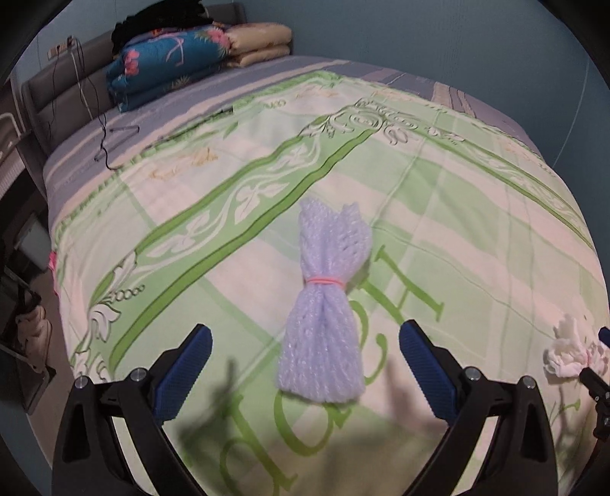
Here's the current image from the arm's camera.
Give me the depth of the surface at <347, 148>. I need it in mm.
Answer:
Roughly 307 millimetres.
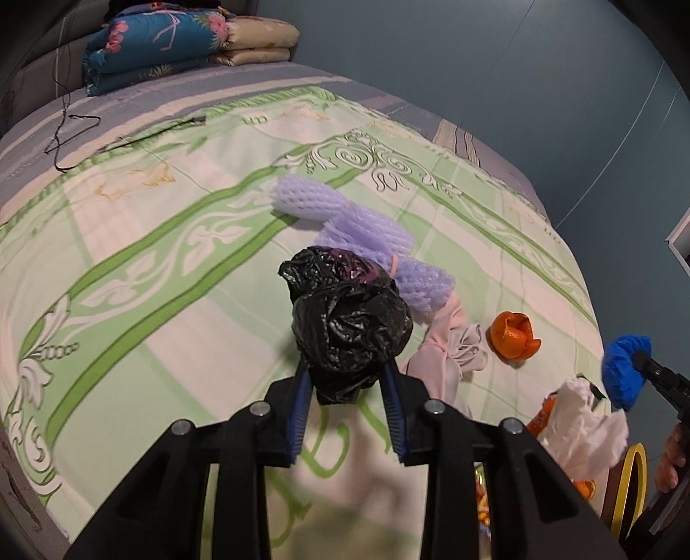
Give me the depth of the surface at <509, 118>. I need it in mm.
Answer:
Roughly 1033 millimetres.
